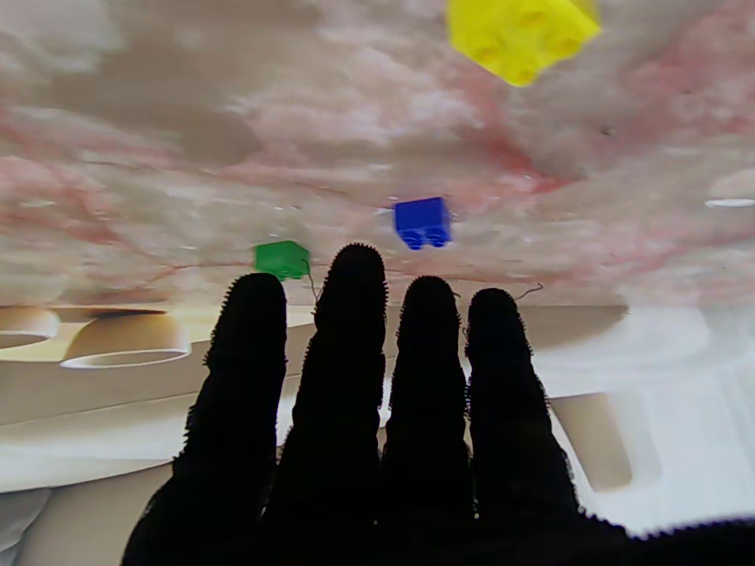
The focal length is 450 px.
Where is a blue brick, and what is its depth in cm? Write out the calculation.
Pixel: (422, 221)
Opposite edges: (393, 227), (450, 220)
Apparent size = √((450 − 393)² + (227 − 220)²) = 57 px
True size ≈ 3.6 cm
Depth = focal length × true size / apparent size = 450 × 3.6 / 57 = 28.4 cm
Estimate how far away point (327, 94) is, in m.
0.184
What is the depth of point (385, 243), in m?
0.355
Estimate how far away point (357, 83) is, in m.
0.180
